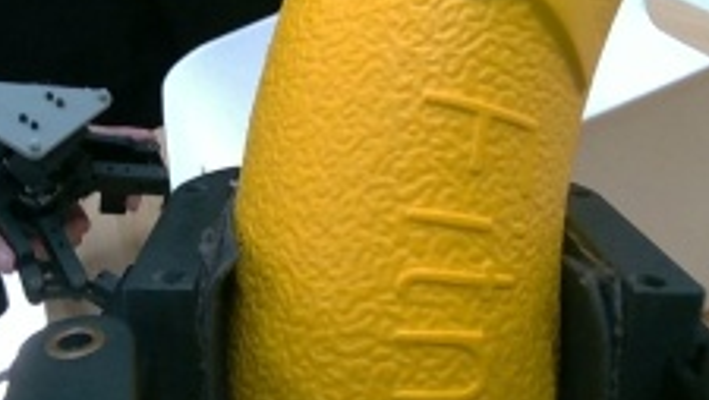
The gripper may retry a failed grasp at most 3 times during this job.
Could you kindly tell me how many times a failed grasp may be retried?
At most 3 times
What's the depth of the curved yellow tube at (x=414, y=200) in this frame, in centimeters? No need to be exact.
7
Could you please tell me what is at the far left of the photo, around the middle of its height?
A black mechanical device with a grey plate
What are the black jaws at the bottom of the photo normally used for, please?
They are normally used for gripping and holding objects.
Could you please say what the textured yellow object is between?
The black gripper jaws
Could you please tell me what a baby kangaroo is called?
A joey
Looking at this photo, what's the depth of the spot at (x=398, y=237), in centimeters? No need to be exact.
7
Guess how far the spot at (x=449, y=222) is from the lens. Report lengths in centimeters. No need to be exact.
7
